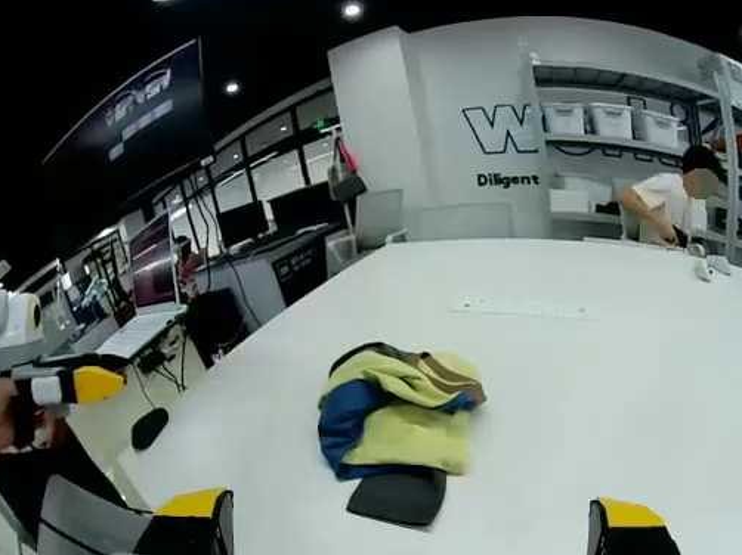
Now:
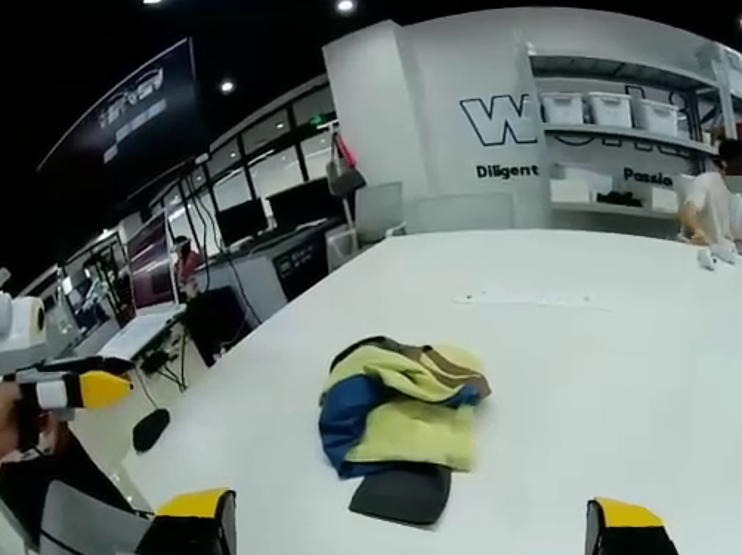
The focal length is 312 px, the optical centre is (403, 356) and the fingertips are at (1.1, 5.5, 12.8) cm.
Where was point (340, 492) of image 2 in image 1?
[338, 493]
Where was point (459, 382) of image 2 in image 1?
[455, 388]
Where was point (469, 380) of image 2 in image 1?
[465, 386]
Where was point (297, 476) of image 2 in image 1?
[296, 476]
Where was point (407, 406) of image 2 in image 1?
[404, 411]
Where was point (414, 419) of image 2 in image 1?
[411, 424]
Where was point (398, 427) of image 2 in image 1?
[395, 431]
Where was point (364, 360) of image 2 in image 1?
[363, 365]
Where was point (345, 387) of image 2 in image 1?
[344, 391]
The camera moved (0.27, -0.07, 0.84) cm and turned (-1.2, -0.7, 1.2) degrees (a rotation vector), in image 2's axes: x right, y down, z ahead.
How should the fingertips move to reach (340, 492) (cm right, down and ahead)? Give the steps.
Match in image 1: (338, 493)
Lens distortion: small
Without the rotation = (338, 493) rotated by (1.2, 0.7, -1.2) degrees = (345, 486)
Shift in y = 486 - 492 = -6 px, too small to triangulate
Estimated depth ≈ 28.9 cm
Right of the camera ≈ -6.3 cm
Down from the camera ≈ 13.7 cm
From the fingertips = (right, down, depth) - fingertips = (-6.3, 13.7, 28.9) - (1.1, 5.5, 12.8) = (-7.4, 8.2, 16.1) cm
Is that point where the fingertips would close? no
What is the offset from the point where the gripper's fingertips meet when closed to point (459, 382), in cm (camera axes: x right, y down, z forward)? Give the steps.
Match in image 1: (455, 388)
Lens distortion: small
Without the rotation = (455, 388) rotated by (1.2, 0.7, -1.2) degrees = (459, 380)
Shift in y = 380 - 382 = -2 px, too small to triangulate
Estimated depth ≈ 32.8 cm
Right of the camera = (x - centre x) * depth / focal length = (459 - 403) * 32.8 / 312 = 5.9 cm
Down from the camera = (y - centre y) * depth / focal length = (382 - 356) * 32.8 / 312 = 2.7 cm
From the fingertips = (right, down, depth) - fingertips = (5.9, 2.7, 32.8) - (1.1, 5.5, 12.8) = (4.8, -2.8, 20.0) cm
Is that point where the fingertips would close? no
